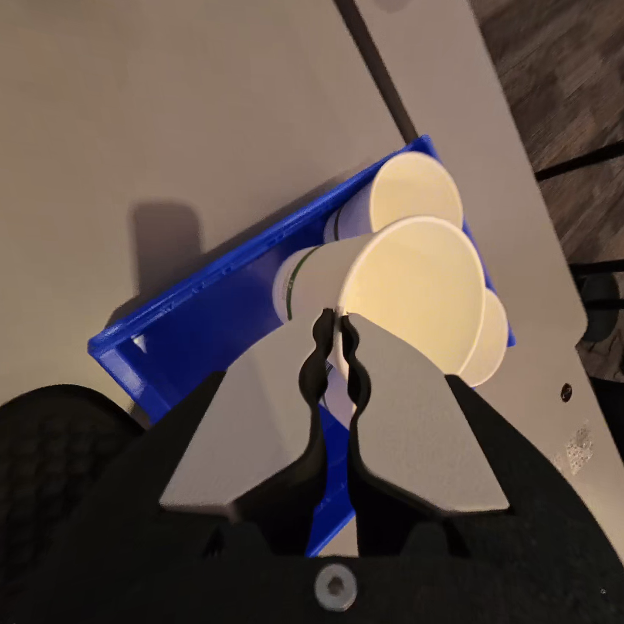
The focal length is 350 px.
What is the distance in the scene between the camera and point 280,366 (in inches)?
3.77

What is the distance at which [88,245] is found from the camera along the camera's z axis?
28.9 cm

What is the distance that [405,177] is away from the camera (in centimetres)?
27.2

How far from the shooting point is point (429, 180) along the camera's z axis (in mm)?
280

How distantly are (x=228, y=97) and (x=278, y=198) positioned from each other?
0.294 ft

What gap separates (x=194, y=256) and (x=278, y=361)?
245 millimetres

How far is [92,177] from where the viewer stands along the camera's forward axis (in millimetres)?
291

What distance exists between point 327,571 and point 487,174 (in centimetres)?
51.0

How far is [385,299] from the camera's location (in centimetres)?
18.1

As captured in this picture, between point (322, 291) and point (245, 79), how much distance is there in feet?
0.883

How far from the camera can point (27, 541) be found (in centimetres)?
25.4

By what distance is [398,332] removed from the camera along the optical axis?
183 mm

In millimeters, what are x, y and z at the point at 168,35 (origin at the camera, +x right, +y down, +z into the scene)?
(-110, -217, 312)

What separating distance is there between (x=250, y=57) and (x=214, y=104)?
0.057 metres

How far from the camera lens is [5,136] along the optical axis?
27.2 cm

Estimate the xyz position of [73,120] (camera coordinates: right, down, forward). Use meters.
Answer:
(-0.171, -0.138, 0.287)

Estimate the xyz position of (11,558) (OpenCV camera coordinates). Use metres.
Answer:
(-0.210, 0.175, 0.250)
